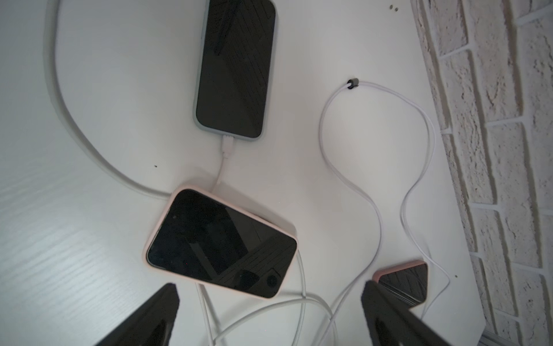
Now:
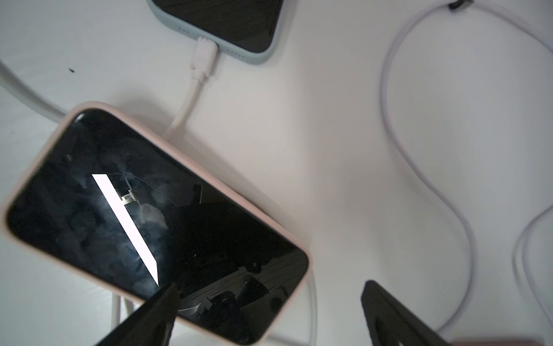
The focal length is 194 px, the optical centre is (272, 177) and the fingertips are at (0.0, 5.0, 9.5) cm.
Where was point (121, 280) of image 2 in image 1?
[205, 276]
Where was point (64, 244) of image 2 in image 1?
[175, 263]
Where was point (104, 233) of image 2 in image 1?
[194, 253]
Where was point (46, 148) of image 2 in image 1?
[163, 215]
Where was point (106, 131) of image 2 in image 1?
[191, 199]
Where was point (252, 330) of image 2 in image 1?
[272, 289]
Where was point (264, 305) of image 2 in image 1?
[276, 274]
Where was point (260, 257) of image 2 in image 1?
[271, 248]
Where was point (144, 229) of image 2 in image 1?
[213, 245]
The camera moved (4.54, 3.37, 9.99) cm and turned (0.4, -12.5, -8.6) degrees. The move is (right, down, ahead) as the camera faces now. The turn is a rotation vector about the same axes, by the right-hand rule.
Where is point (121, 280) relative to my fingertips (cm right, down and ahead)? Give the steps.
Match in image 1: (205, 276)
Lens distortion: small
Without the rotation = (205, 276) rotated by (-0.4, 12.5, 8.6) degrees = (236, 265)
Parallax in x = 236 - 121 = 115 px
Pixels from centre = 236 - 272 = -36 px
Depth = (focal length × move right - pixels from centre × move ahead) / parallax = (194 × 4.54 - (-36) × 9.99) / 115 = (880.76 - (-359.64)) / 115 = 1240.4 / 115 = 10.8 cm
Right of the camera ≈ -8.5 cm
Down from the camera ≈ 5.4 cm
From the fingertips = (right, down, depth) - fingertips = (-8.5, 5.4, 10.8) - (0.0, 5.0, 9.5) = (-8.5, 0.4, 1.3) cm
If I closed now, would that point be between the fingertips? no
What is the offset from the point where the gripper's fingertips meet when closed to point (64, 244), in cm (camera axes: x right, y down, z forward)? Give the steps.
Match in image 1: (175, 263)
Lens distortion: small
Without the rotation = (175, 263) rotated by (-0.4, 12.5, 8.6) degrees = (213, 246)
Parallax in x = 213 - 64 = 149 px
Pixels from centre = 213 - 272 = -59 px
Depth = (focal length × move right - pixels from centre × move ahead) / parallax = (194 × 4.54 - (-59) × 9.99) / 149 = (880.76 - (-589.41)) / 149 = 1470.17 / 149 = 9.9 cm
Right of the camera ≈ -10.7 cm
Down from the camera ≈ 3.2 cm
From the fingertips = (right, down, depth) - fingertips = (-10.7, 3.2, 9.9) - (0.0, 5.0, 9.5) = (-10.7, -1.8, 0.4) cm
If I closed now, would that point be between the fingertips? no
